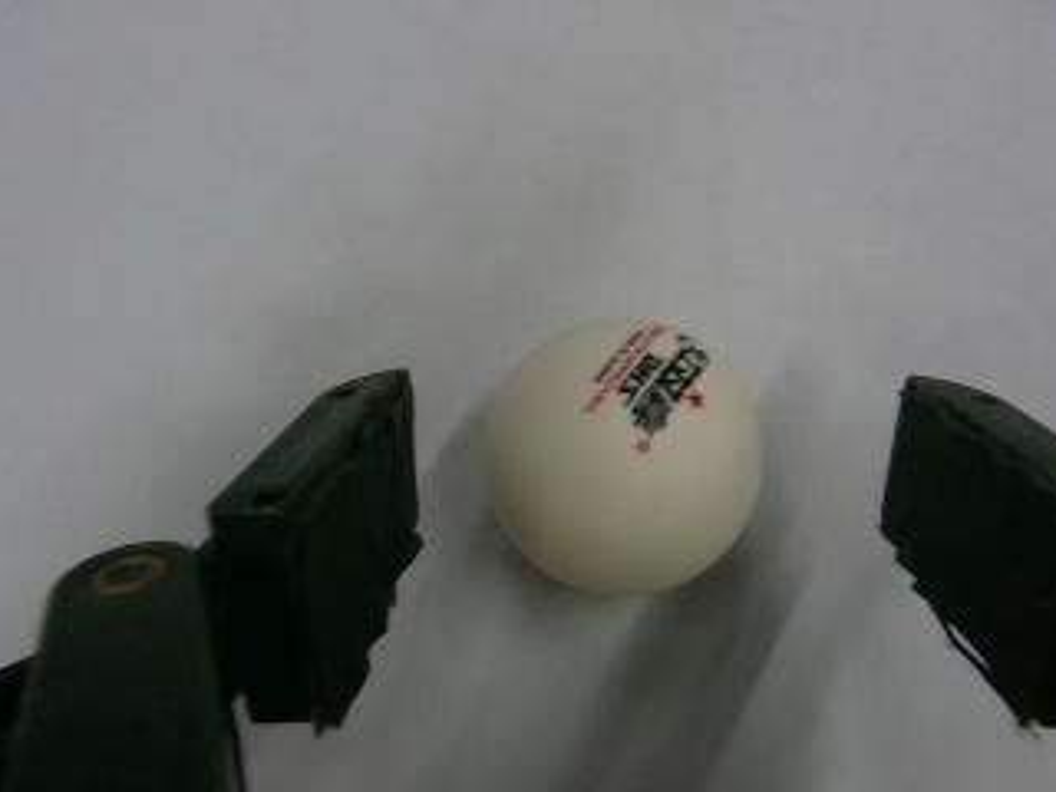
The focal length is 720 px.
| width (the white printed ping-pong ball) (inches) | 1.5 |
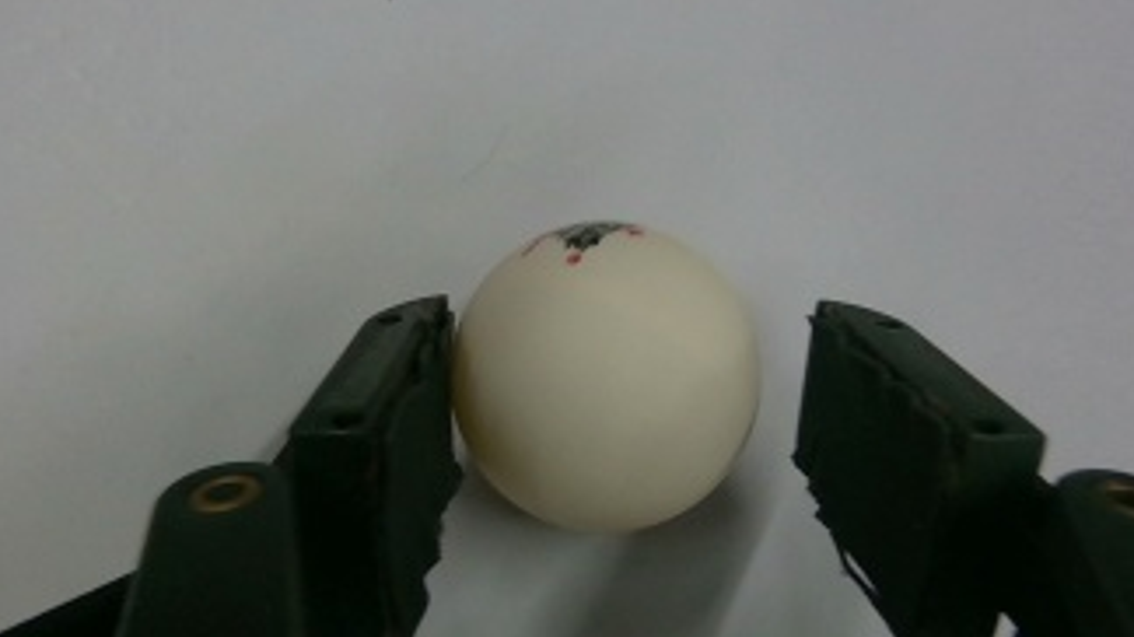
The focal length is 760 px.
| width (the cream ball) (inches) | 1.3 |
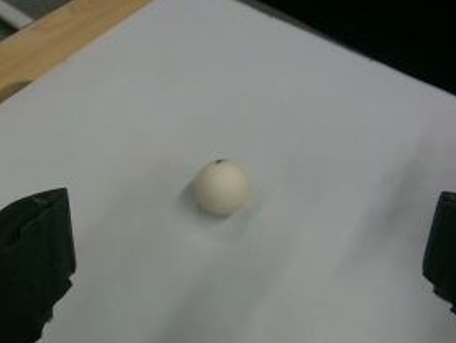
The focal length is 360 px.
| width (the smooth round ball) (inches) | 1.7 |
